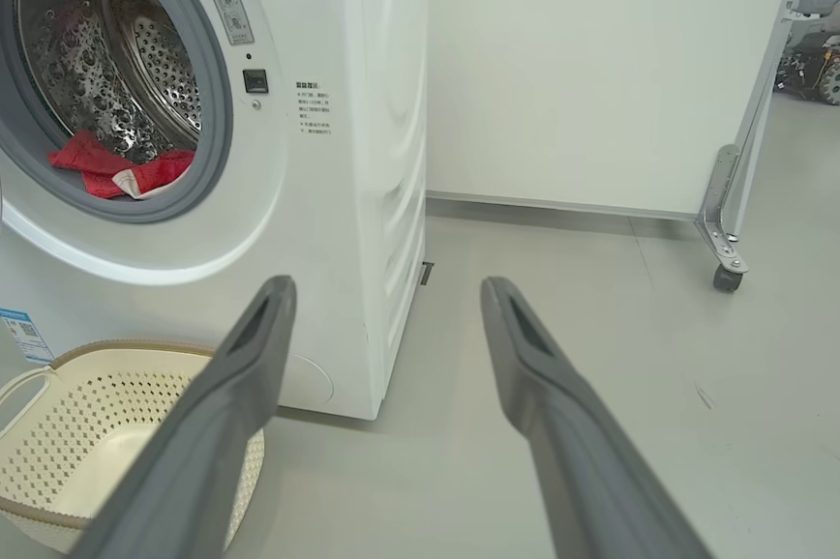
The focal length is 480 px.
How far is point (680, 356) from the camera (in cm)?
76.2
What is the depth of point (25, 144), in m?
0.54
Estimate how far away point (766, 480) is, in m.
0.58
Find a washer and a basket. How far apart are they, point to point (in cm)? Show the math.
Washer: at (203, 57), depth ≈ 42.3 cm
Basket: at (41, 471), depth ≈ 55.0 cm
Difference in the image plane ≈ 48.1 cm
Depth difference = 55.0 − 42.3 = 12.7 cm
Distance = √(difference in the image plane² + depth difference²) = √(48.1² + 12.7²) = 49.7 cm
